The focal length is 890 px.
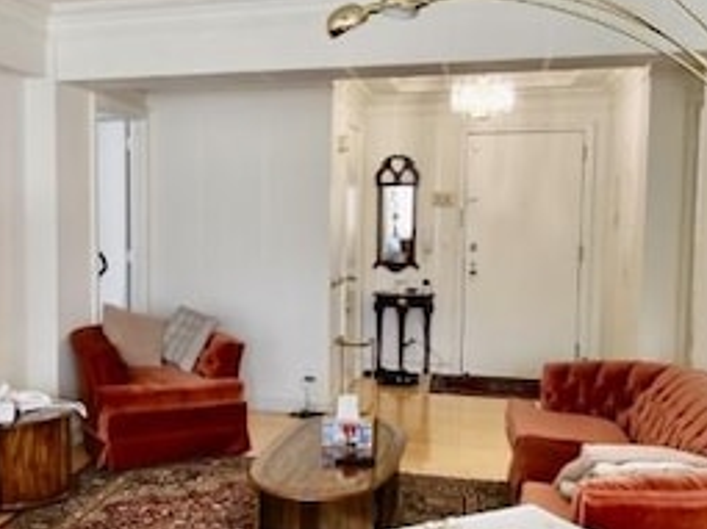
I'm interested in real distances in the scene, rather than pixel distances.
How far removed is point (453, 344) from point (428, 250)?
0.84 metres

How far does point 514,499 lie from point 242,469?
1405mm

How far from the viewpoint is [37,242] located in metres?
4.81

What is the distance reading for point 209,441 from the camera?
495 centimetres

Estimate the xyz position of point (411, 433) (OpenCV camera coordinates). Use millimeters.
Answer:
(341, 1086, 5867)

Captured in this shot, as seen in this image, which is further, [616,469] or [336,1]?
[336,1]

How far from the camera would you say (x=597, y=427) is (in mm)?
4362

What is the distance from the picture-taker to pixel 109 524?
3847 millimetres

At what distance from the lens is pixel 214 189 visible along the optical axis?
624cm

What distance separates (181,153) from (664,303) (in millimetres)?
3226

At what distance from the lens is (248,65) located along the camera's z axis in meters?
4.60

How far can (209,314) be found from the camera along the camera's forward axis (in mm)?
6315

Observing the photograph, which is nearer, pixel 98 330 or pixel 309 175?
pixel 98 330

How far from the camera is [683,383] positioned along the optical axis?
4.16 m

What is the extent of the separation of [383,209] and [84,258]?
3290mm

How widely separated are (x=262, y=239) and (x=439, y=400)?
1895 millimetres

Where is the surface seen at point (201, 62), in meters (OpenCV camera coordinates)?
(-0.81, -1.06, 4.63)

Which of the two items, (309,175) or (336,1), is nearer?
(336,1)

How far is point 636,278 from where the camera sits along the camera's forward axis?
5878mm

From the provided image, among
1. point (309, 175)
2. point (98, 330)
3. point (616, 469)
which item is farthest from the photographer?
point (309, 175)

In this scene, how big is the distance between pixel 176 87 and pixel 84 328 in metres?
1.66

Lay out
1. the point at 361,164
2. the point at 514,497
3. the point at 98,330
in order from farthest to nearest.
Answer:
1. the point at 361,164
2. the point at 98,330
3. the point at 514,497

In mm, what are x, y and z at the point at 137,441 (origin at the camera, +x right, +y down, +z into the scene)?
(-1177, 963, 4702)
